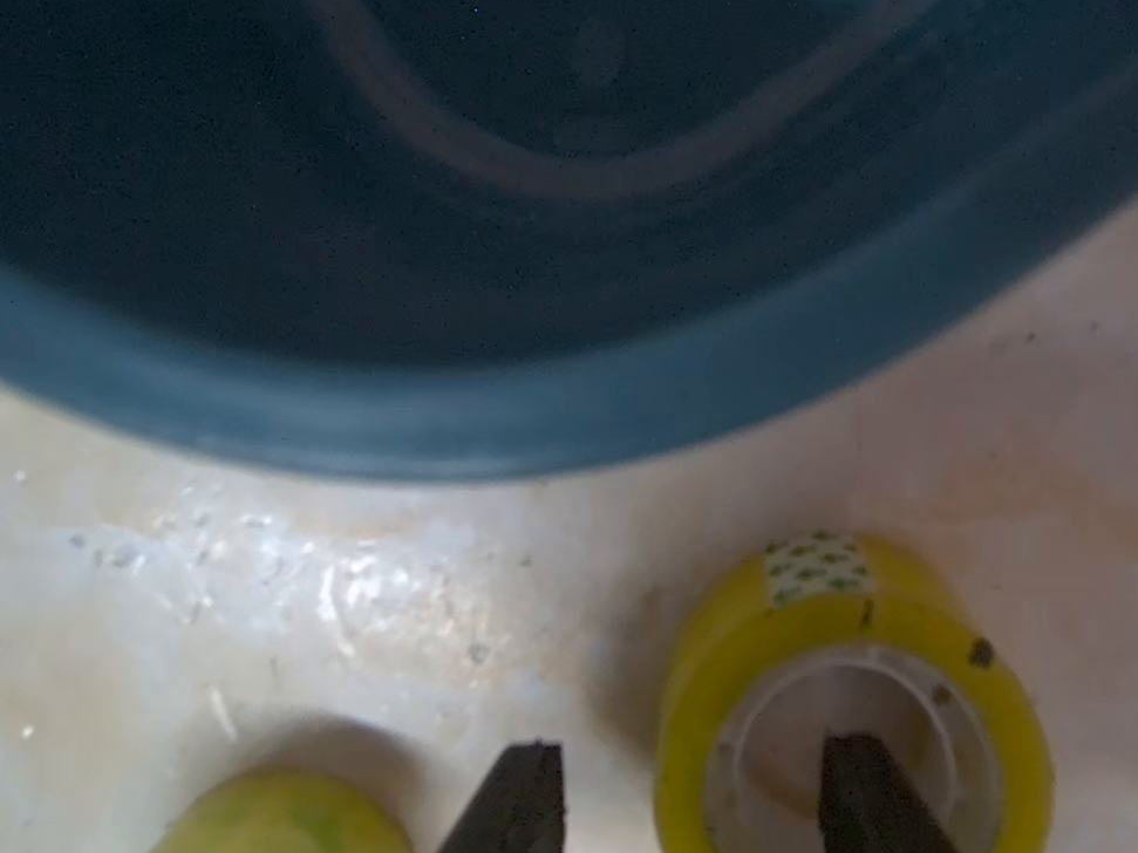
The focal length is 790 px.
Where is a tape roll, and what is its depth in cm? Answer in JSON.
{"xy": [828, 642], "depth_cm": 9.4}
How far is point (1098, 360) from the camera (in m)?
0.108
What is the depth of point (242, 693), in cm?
11.4
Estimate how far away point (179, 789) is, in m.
0.116
